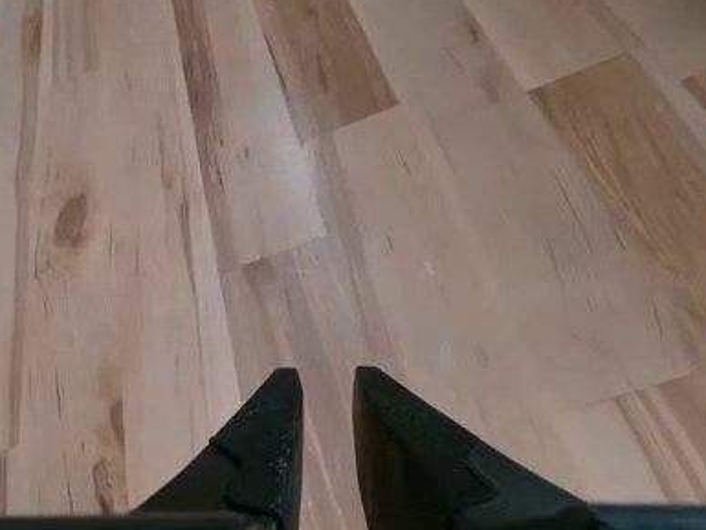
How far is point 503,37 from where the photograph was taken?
256 mm

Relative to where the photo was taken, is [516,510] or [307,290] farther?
[307,290]

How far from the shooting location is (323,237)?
0.22 metres

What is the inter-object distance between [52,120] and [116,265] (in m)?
0.12

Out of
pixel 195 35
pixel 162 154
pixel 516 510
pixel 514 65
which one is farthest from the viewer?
pixel 195 35

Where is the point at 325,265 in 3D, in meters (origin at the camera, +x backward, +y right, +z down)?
(-0.216, -0.011, 0.000)

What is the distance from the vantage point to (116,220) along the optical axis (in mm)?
252

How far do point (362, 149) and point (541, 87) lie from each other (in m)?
0.07

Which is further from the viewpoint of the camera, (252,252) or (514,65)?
(514,65)

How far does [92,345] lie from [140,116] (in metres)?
0.12

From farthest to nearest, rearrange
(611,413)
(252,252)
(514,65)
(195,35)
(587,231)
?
(195,35)
(514,65)
(252,252)
(587,231)
(611,413)

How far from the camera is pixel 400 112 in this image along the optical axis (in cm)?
24.7

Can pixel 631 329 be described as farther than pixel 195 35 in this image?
No

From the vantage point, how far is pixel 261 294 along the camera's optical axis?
21.5cm

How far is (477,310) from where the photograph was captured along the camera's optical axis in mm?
194

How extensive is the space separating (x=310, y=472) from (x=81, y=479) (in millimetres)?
82

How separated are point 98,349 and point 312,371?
8.8cm

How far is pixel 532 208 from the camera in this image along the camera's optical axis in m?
0.21

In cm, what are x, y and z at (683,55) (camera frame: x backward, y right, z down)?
(-23.0, 11.5, -7.4)

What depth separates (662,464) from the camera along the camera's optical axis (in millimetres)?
161

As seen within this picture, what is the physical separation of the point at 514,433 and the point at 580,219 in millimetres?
75

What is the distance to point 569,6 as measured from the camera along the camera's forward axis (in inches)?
10.15

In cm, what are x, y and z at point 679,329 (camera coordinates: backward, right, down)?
(-17.9, 9.0, 1.8)
